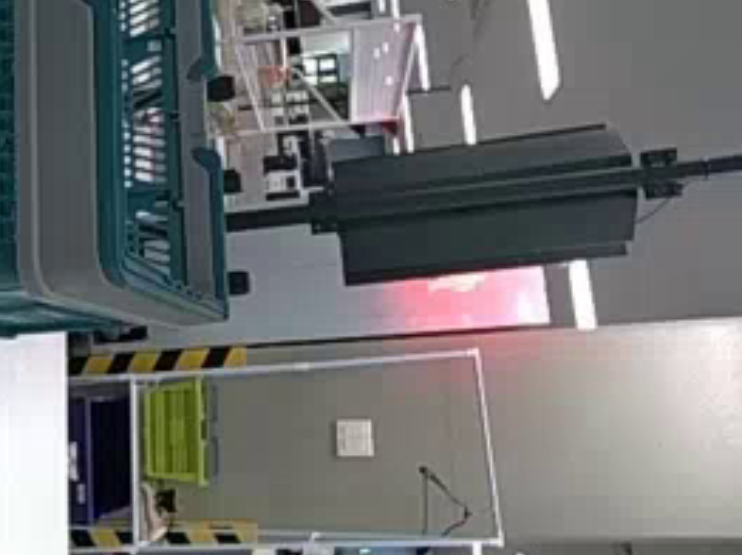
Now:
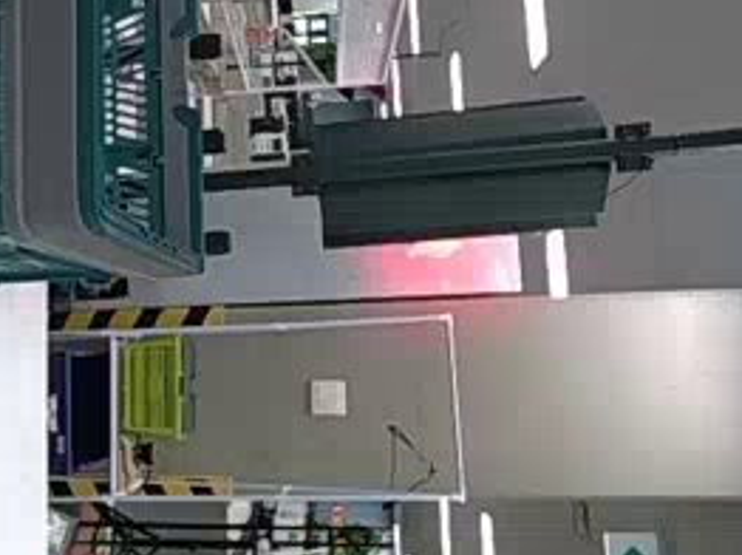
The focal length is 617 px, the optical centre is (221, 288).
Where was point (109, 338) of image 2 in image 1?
[128, 382]
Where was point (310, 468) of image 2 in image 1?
[339, 513]
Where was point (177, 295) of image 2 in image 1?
[198, 338]
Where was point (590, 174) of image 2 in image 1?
[616, 202]
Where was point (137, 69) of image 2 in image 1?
[153, 113]
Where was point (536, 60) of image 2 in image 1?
[548, 91]
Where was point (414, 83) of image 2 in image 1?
[426, 118]
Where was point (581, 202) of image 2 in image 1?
[609, 231]
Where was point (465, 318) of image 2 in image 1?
[492, 353]
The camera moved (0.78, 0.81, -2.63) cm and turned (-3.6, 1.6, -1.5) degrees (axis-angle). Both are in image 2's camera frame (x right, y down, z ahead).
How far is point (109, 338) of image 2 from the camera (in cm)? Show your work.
In image 1: (128, 382)
Lens distortion: small
Corrected for the turn = (128, 382) rotated by (3.6, -1.6, 1.5) degrees = (109, 340)
Shift in y = 340 - 338 = 2 px, too small to triangulate
Depth ≈ 217.0 cm
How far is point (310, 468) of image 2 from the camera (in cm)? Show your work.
In image 1: (339, 513)
Lens distortion: small
Corrected for the turn = (339, 513) rotated by (3.6, -1.6, 1.5) degrees = (314, 472)
Shift in x = 314 - 310 = 4 px, too small to triangulate
Depth ≈ 224.7 cm
